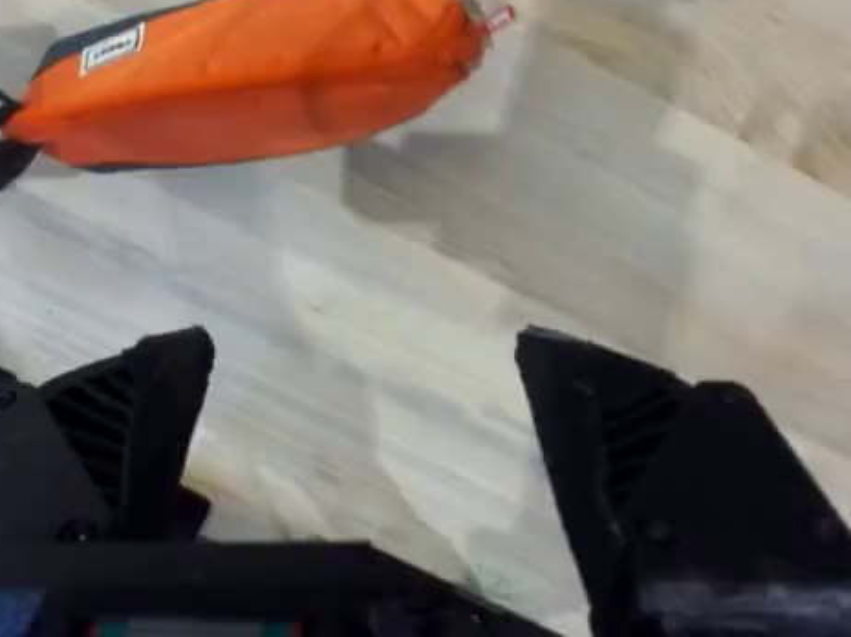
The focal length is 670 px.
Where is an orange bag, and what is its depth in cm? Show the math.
Location: (273, 70)
Edges: (20, 111), (487, 33)
Size in pixels = sqrt((487 - 20)^2 + (111 - 33)^2) = 473 px
True size ≈ 22.7 cm
Depth = focal length * true size / size in pixels = 670 * 22.7 / 473 = 32.2 cm
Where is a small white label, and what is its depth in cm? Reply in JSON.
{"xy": [119, 44], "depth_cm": 32.5}
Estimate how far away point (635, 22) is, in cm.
34.6
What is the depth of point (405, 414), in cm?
47.4
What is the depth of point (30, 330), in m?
0.49
